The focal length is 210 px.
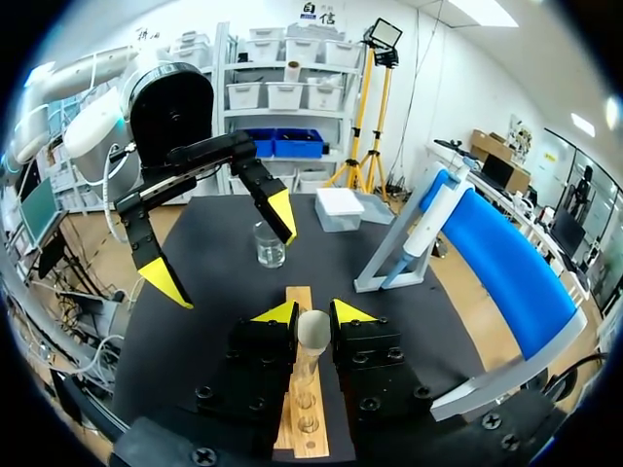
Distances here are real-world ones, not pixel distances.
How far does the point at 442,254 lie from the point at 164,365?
202.7 cm

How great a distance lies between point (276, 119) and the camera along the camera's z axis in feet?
6.47

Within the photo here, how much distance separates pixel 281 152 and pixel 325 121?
775 mm

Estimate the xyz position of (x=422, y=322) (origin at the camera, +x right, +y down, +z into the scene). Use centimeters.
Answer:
(21.1, 18.6, 33.3)

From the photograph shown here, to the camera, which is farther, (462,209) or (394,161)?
(394,161)

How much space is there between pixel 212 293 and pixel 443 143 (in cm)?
242.4

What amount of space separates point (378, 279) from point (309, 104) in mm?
1561

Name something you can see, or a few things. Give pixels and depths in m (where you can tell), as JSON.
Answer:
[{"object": "pipette", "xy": [428, 219], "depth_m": 0.223}, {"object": "clear beaker", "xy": [270, 244]}, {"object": "white box", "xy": [340, 206], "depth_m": 0.526}]

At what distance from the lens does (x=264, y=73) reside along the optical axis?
1553 millimetres

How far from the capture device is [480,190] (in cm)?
229.3

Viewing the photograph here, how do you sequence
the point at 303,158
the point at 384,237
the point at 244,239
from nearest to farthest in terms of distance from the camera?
the point at 244,239 → the point at 384,237 → the point at 303,158

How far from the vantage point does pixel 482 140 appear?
200.7 centimetres

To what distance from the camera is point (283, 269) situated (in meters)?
0.43

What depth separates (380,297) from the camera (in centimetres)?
38.5

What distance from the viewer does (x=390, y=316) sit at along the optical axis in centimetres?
34.8

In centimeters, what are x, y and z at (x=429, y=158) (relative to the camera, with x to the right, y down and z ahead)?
(158.5, -96.9, 242.6)

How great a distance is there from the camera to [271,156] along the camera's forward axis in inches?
65.94
